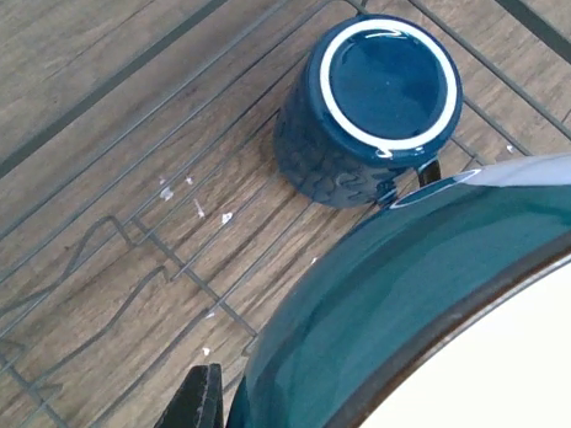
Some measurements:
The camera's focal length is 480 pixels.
Find the true width of the dark blue mug. Reply in plain English.
Answer:
To fit around the dark blue mug, the fingers should spread 8.0 centimetres.
